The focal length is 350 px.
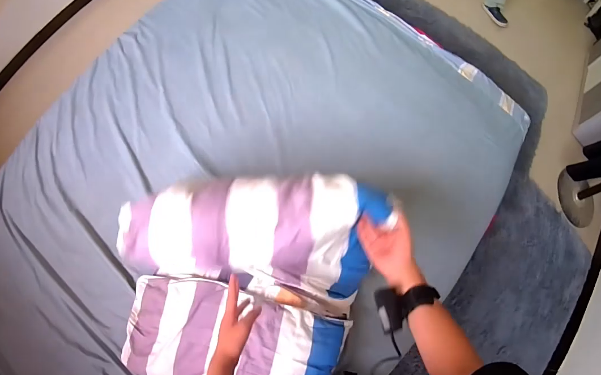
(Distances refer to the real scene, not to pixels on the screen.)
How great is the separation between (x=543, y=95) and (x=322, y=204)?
6.697ft

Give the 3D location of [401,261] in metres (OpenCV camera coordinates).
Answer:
(0.168, 0.118, 0.552)

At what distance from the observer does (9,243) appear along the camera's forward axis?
0.843 meters

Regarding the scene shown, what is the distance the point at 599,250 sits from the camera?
4.724ft

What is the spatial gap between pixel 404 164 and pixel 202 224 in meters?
0.651

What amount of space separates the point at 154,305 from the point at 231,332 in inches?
13.46

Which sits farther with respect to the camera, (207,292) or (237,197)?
(207,292)

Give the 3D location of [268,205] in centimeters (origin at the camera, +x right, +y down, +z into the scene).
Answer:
(-5.5, 3.2, 60.5)

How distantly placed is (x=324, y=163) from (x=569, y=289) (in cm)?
155.8

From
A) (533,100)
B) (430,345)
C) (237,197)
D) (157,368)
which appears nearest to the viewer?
(430,345)

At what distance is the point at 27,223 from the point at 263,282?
0.805 meters

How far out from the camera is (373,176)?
39.37 inches

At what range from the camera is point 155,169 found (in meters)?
0.965

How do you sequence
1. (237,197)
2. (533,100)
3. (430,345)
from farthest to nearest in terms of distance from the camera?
(533,100)
(237,197)
(430,345)

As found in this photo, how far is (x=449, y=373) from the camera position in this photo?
0.403 metres

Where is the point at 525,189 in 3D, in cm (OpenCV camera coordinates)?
(114.8, -3.4, 151.1)

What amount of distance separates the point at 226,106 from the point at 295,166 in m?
0.291

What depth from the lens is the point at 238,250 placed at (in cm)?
63.5

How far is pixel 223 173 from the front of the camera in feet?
3.190

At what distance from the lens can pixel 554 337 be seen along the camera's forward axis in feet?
4.382

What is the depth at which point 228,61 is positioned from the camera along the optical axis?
1121 mm

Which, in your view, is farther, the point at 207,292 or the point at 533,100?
the point at 533,100
